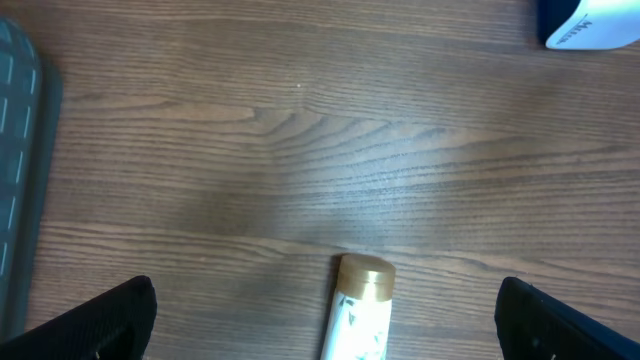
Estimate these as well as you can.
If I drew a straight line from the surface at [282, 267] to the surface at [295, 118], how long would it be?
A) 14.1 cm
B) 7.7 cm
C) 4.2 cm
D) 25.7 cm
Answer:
A) 14.1 cm
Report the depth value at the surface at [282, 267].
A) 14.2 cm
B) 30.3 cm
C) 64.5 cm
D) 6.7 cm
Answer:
B) 30.3 cm
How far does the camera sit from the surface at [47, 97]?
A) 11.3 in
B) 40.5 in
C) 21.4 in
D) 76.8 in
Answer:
A) 11.3 in
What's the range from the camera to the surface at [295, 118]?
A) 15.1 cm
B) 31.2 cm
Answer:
B) 31.2 cm
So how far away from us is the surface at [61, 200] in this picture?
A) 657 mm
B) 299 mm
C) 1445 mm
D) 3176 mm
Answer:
B) 299 mm
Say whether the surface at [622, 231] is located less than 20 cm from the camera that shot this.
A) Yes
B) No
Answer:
B) No
